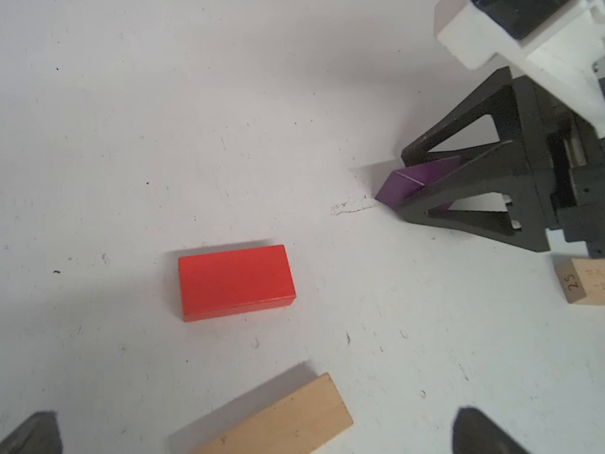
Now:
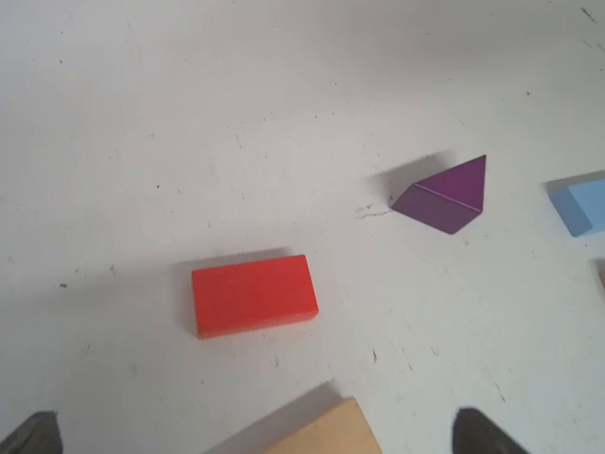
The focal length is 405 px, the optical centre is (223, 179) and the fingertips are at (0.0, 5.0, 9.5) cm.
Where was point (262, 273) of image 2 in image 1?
[245, 261]
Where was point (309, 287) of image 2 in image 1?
[288, 275]
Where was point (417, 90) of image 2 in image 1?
[390, 99]
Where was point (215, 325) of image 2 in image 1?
[199, 308]
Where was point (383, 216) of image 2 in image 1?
[357, 213]
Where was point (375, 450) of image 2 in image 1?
[348, 420]
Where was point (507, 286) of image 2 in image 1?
[471, 276]
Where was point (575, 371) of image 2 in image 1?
[532, 354]
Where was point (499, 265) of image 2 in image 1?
[464, 257]
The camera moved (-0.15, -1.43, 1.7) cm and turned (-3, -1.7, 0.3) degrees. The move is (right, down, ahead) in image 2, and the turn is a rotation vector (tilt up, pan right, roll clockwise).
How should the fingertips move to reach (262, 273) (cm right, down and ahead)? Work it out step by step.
Same point in image 1: (245, 261)
Lens distortion: small
Without the rotation = (245, 261) rotated by (3, 1.7, -0.3) degrees = (257, 239)
Parallax in y = 239 - 273 = -34 px
Pixels from centre = 239 - 179 = 60 px
Depth = (focal length · move down - pixels from centre · move ahead) / parallax = (405 · (-1.43) - 60 · 1.7) / (-34) = (-579.15 - 102) / (-34) = -681.15 / (-34) = 20.0 cm
Right of the camera ≈ 1.9 cm
Down from the camera ≈ 4.3 cm
From the fingertips = (right, down, depth) - fingertips = (1.9, 4.3, 20.0) - (0.0, 5.0, 9.5) = (1.9, -0.7, 10.5) cm
Between the fingers? no
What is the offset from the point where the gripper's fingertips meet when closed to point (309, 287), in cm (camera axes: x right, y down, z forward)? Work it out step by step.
Same point in image 1: (288, 275)
Lens distortion: small
Without the rotation = (288, 275) rotated by (3, 1.7, -0.3) degrees = (300, 253)
Parallax in y = 253 - 287 = -34 px
Pixels from centre = 253 - 179 = 74 px
Depth = (focal length · move down - pixels from centre · move ahead) / parallax = (405 · (-1.43) - 74 · 1.7) / (-34) = (-579.15 - 125.8) / (-34) = -704.95 / (-34) = 20.7 cm
Right of the camera ≈ 4.4 cm
Down from the camera ≈ 5.1 cm
From the fingertips = (right, down, depth) - fingertips = (4.4, 5.1, 20.7) - (0.0, 5.0, 9.5) = (4.4, 0.1, 11.2) cm
Between the fingers? no
